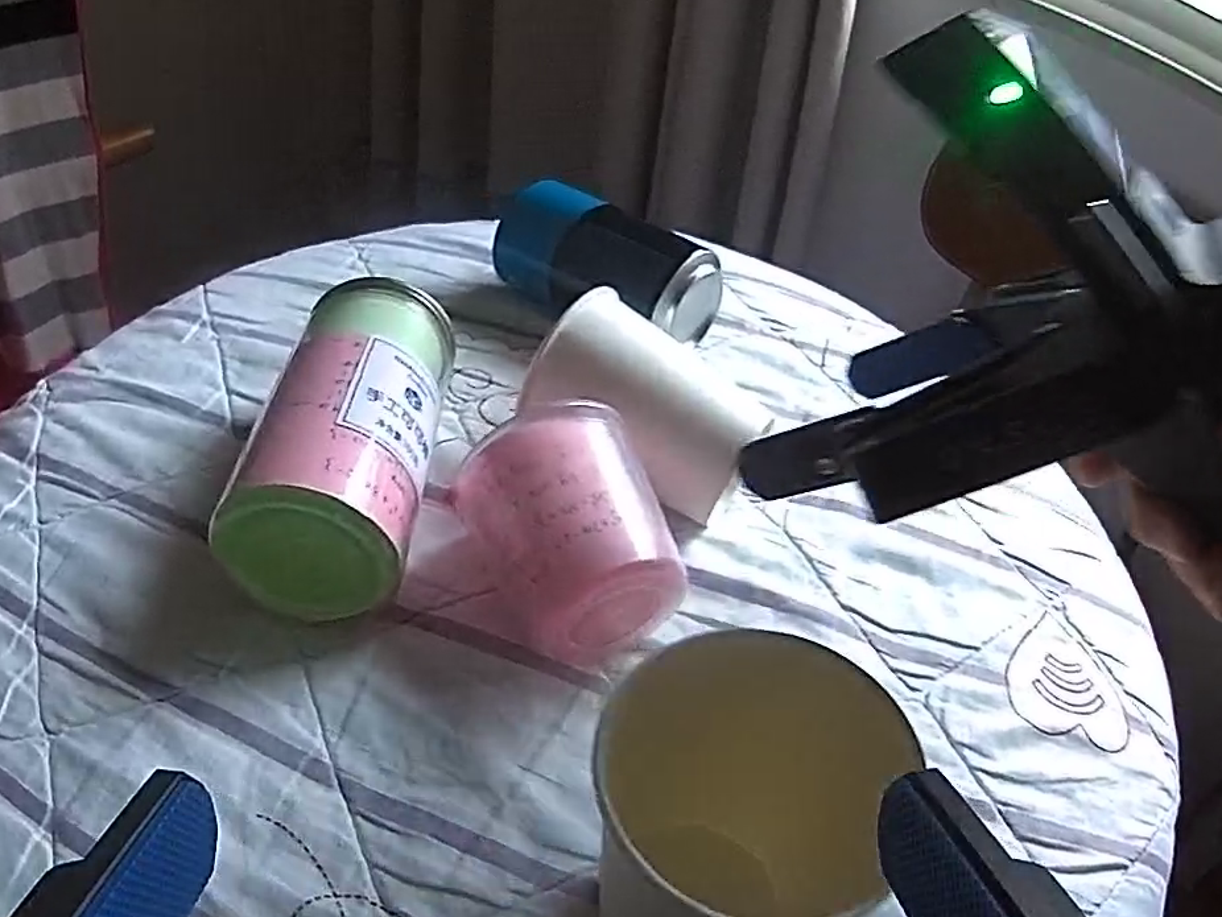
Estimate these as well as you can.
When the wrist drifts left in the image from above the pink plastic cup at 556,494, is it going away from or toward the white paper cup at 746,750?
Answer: away from
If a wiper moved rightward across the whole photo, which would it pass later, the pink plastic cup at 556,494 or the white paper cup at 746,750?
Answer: the white paper cup
